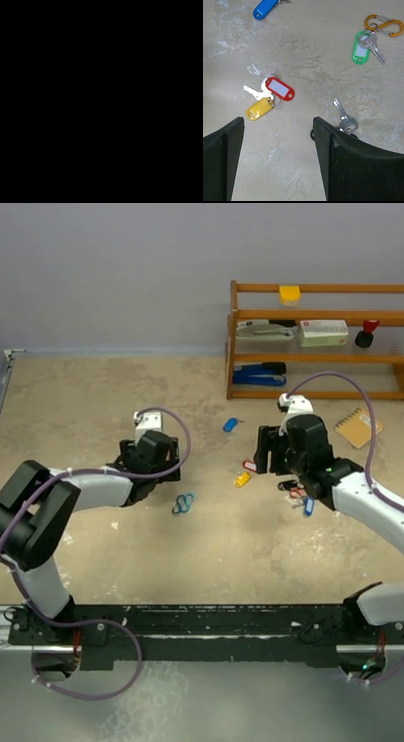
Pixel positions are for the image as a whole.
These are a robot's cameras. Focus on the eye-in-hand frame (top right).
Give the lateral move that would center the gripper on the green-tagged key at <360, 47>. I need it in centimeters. 11.9 cm to the right
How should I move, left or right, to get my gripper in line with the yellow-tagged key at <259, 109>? Left
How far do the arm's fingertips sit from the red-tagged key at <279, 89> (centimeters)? 10.9 cm
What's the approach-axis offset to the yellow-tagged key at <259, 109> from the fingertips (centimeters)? 7.2 cm
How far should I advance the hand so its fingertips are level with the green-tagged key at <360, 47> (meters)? 0.128 m
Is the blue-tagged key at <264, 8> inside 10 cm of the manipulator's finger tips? Nope
